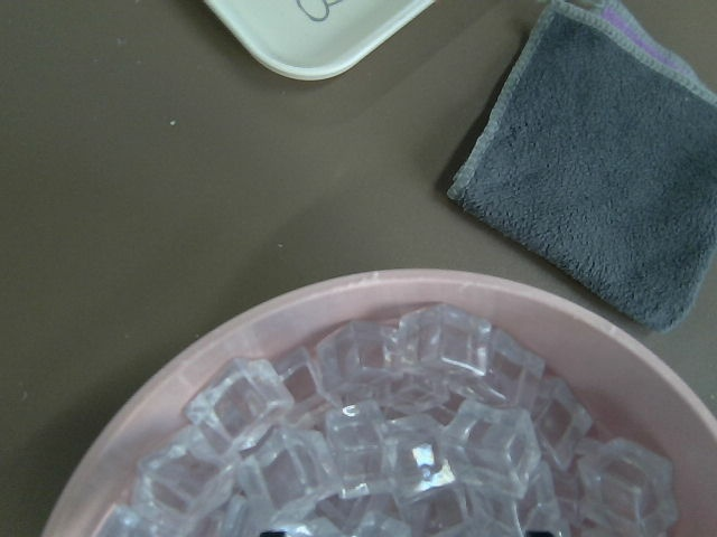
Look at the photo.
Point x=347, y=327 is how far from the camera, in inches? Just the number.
7.0

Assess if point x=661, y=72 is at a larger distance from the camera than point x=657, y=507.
Yes

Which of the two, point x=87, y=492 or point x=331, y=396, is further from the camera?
point x=331, y=396

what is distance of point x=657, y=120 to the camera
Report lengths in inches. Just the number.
9.9

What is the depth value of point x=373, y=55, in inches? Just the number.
9.9

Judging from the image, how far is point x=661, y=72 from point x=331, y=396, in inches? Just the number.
8.9

